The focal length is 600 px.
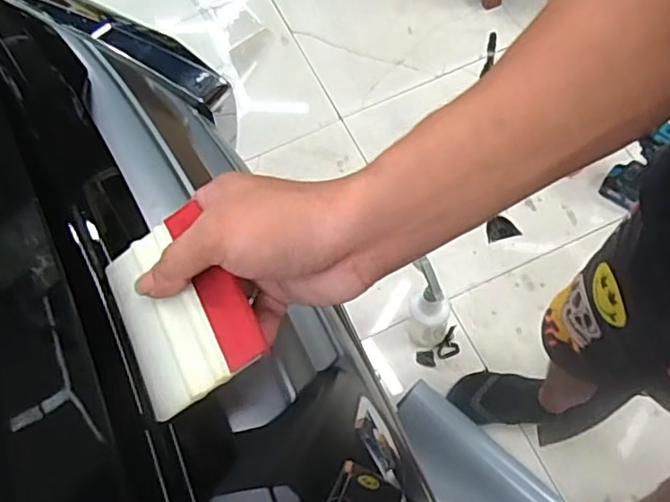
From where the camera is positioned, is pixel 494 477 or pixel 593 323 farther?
pixel 494 477

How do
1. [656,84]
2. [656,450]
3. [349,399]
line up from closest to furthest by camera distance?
[656,84], [349,399], [656,450]

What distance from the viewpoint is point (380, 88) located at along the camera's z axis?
5.722ft

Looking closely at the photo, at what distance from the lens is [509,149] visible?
0.299 meters

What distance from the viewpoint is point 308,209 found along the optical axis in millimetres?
289

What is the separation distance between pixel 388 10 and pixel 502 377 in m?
1.221

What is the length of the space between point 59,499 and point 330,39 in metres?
1.459

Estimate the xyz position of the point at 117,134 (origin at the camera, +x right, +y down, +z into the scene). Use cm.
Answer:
(-18.2, -9.7, 50.0)

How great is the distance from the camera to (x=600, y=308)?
22.84 inches

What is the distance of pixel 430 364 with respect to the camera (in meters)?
1.337

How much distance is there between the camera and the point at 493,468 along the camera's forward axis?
4.031 feet

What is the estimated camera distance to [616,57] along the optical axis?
0.978ft

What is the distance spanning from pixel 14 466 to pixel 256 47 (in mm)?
1341

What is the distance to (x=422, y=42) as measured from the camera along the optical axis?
1.846 meters

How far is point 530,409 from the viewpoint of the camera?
49.40 inches

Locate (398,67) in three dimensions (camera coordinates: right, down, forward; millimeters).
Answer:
(187, -543, 1771)

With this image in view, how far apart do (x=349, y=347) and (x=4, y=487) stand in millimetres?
840

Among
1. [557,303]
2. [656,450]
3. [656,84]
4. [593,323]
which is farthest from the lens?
[656,450]

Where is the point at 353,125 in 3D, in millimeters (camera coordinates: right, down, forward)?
(53, -360, 1721)

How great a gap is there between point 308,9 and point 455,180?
1788 mm

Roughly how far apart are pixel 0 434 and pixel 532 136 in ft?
3.435

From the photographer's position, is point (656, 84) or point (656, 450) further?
point (656, 450)

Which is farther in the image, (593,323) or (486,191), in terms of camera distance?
(593,323)
